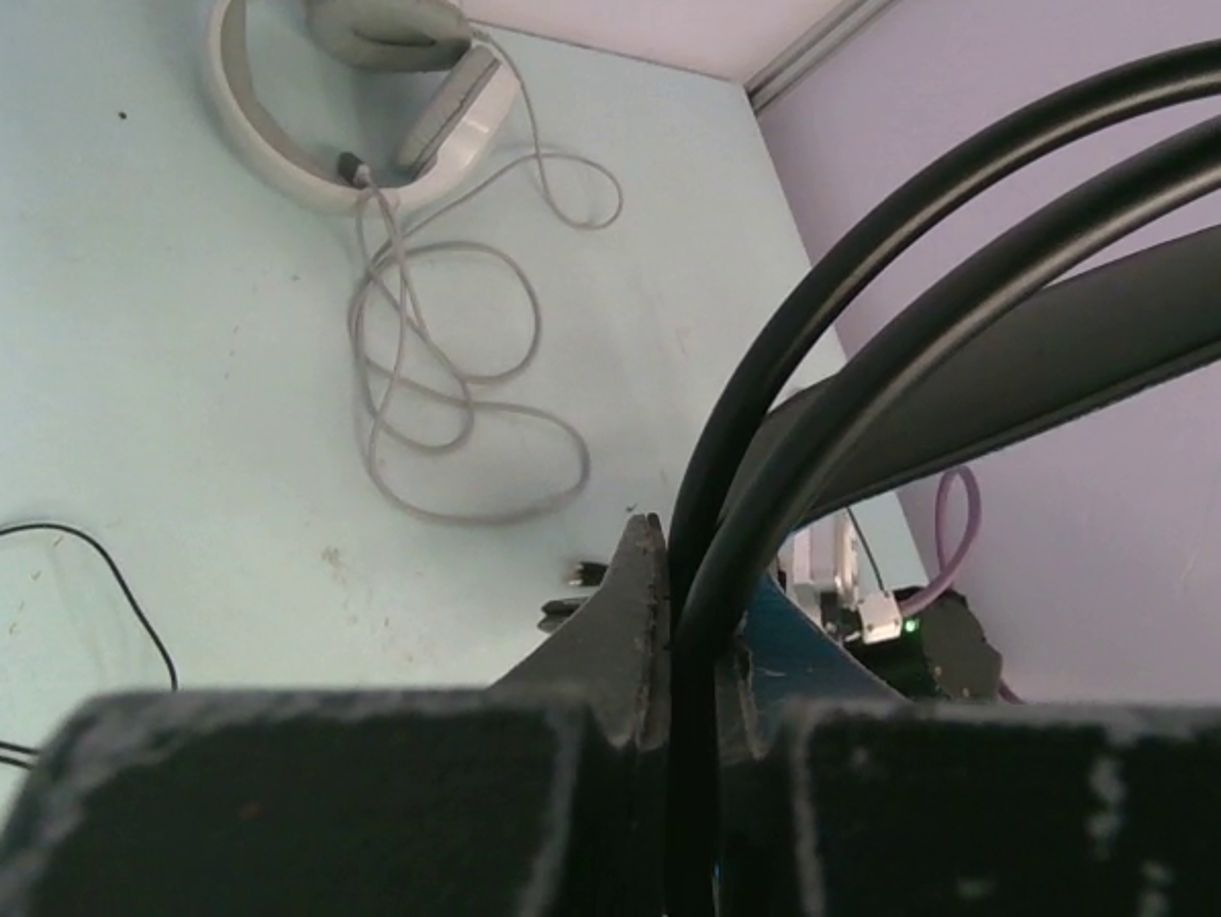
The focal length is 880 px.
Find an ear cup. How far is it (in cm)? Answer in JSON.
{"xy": [382, 23], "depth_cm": 62.0}
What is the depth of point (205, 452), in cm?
50.7
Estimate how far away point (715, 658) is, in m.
0.089
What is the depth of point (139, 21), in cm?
56.7
